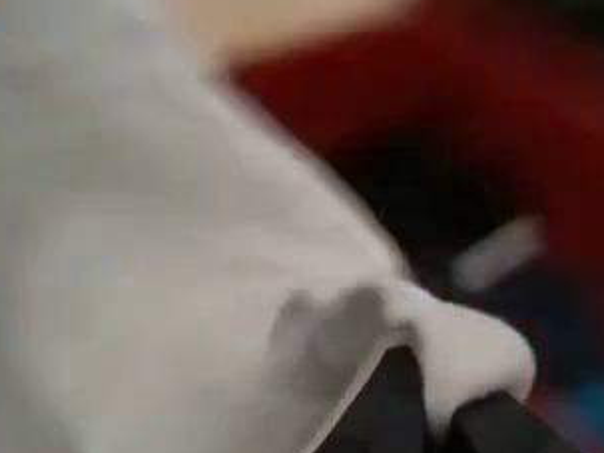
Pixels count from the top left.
Operator: Based on this photo, what's the distance between pixel (425, 442) and pixel (413, 384)? (Unit: mm)
Robot: 15
Operator: Compute the norm of the vector from pixel (415, 448) to pixel (369, 386). (Unit: mm)
Robot: 19
Operator: What's the depth to pixel (425, 442)? (Unit: mm)
Robot: 74
Operator: What's the depth of pixel (369, 386) in this frame? (Unit: mm)
Robot: 88
Operator: For this image, determine the depth of pixel (415, 448). (Unit: mm)
Robot: 69
